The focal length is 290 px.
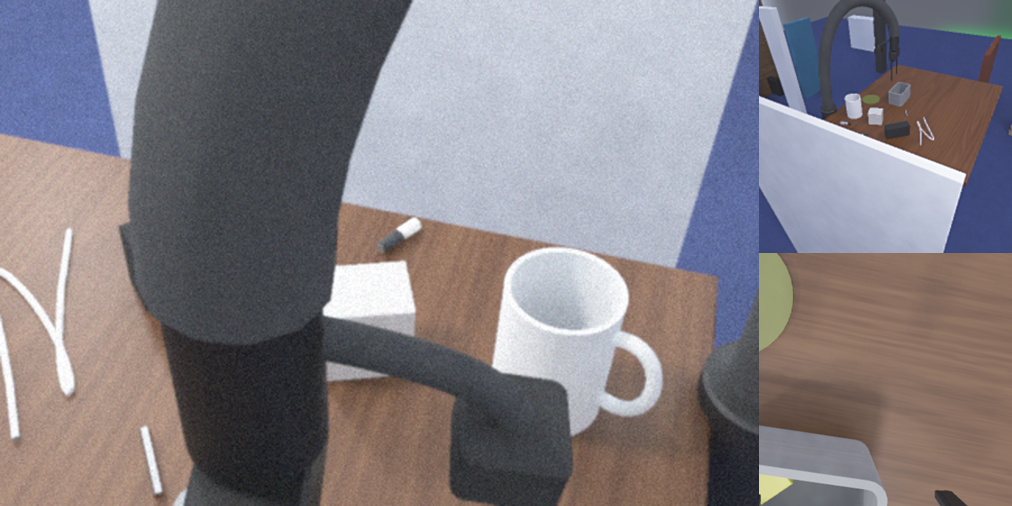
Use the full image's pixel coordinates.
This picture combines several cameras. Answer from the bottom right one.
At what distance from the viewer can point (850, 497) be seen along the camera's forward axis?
26.9 centimetres

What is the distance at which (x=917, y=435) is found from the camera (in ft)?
0.909

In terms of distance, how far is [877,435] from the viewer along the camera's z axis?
26.9 centimetres

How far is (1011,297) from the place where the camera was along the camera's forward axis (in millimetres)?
275

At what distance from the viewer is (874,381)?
0.854 feet

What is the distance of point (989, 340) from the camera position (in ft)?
0.909
